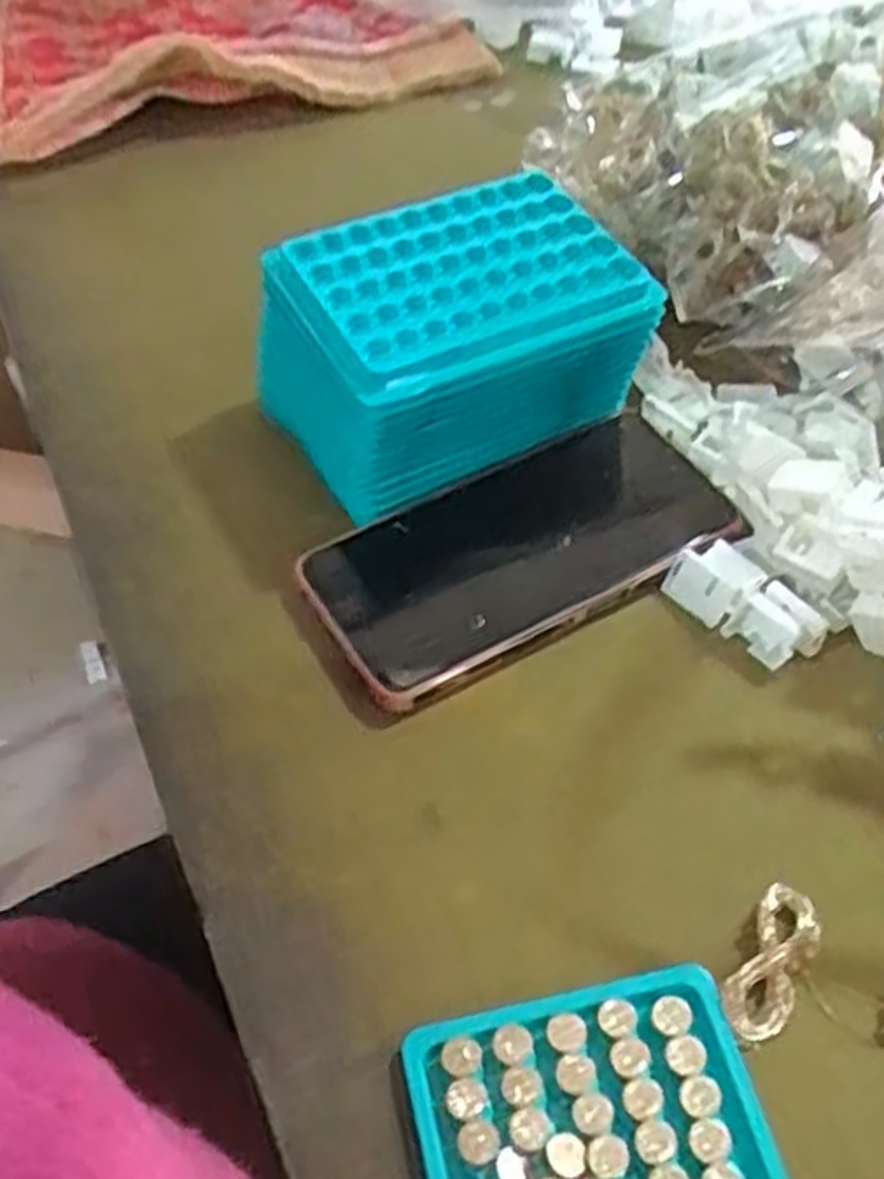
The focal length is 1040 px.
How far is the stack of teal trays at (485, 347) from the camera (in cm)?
41.9
